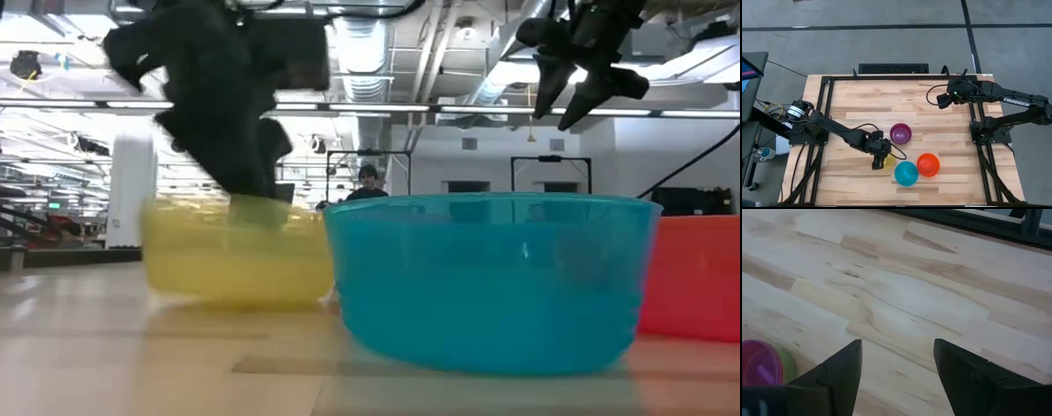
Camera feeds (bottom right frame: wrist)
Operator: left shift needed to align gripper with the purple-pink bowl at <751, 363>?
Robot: yes
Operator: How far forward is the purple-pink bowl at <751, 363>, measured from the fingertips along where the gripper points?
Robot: 182 millimeters or so.
